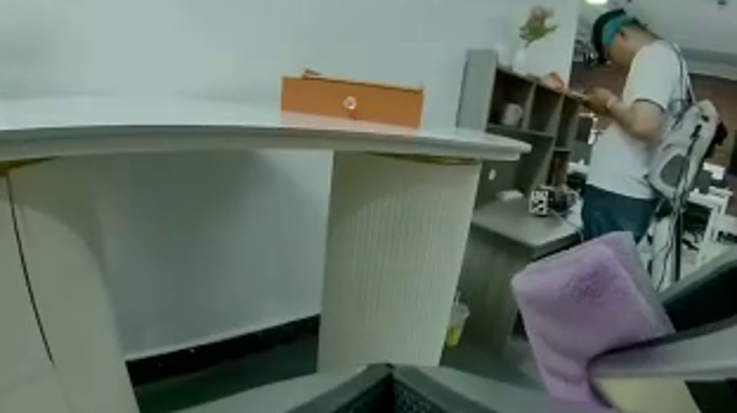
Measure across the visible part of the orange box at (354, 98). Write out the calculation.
Real size ≈ 23.6 cm
Endpoints: (281, 89), (422, 107)
Size in pixels = √((422 − 281)² + (107 − 89)²) = 142 px
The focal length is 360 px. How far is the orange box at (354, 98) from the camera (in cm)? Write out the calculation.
Depth = focal length × real size ÷ size in pixels = 360 × 23.6 ÷ 142 = 59.8 cm
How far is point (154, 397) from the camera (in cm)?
77.5
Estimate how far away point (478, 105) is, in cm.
127.7
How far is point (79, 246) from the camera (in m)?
0.355
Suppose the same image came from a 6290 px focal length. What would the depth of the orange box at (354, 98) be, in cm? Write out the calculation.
Depth = focal length × real size ÷ size in pixels = 6290 × 23.6 ÷ 142 = 1045.4 cm
